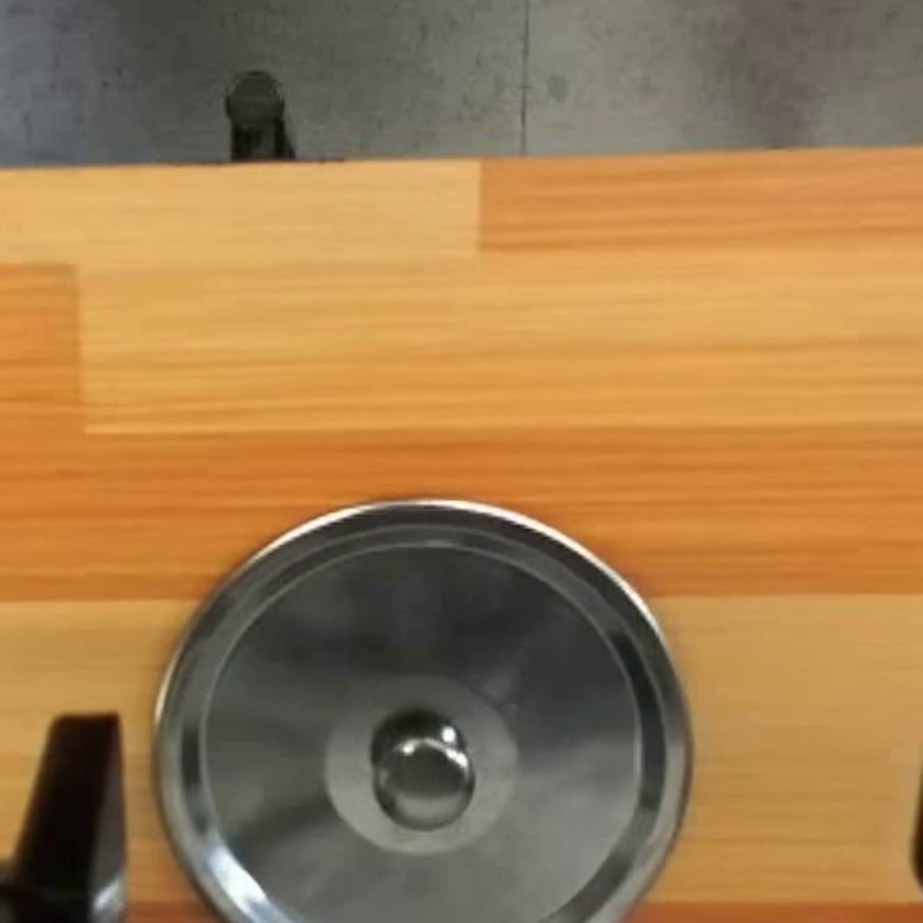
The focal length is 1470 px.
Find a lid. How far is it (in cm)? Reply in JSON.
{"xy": [417, 714], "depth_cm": 28.3}
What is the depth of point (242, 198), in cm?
26.0
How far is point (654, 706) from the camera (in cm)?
27.7
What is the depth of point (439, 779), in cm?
28.6
